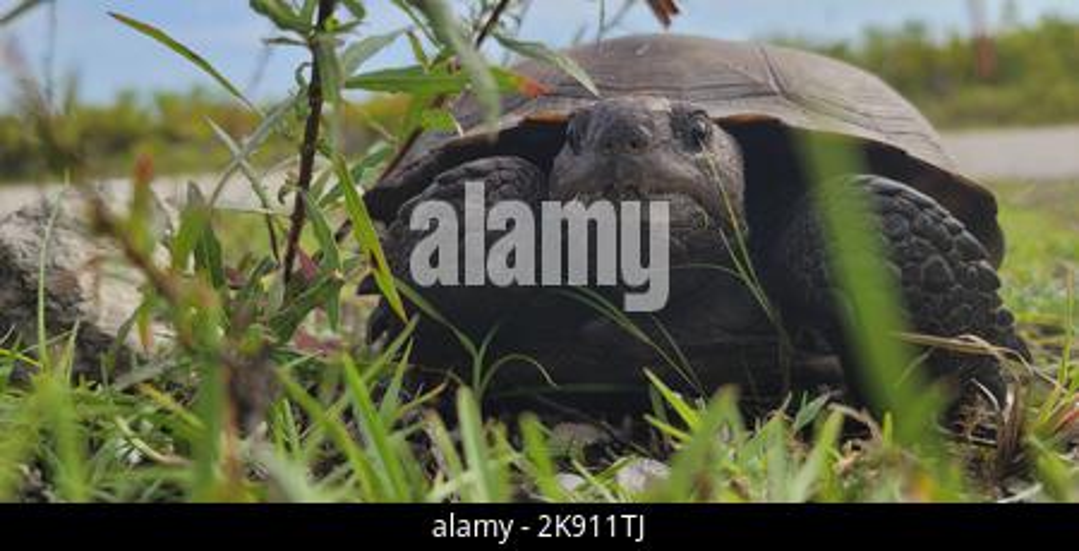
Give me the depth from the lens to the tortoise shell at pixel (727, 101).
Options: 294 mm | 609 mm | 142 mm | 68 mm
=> 609 mm
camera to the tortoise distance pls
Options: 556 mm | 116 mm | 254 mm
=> 556 mm
